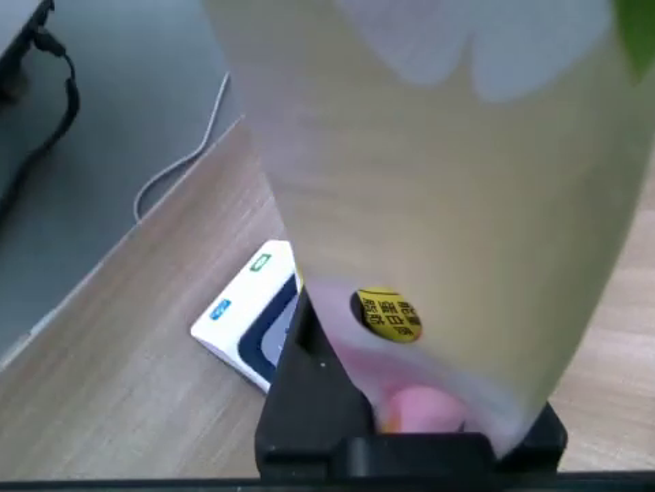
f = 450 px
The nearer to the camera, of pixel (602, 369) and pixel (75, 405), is pixel (75, 405).
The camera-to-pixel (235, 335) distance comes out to 304 mm.
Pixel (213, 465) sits 333 mm from the camera.
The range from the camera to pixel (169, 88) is 1009 mm.
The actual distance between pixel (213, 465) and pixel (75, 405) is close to 107 mm.
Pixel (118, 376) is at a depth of 305 mm.
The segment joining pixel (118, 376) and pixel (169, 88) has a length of 860 mm.
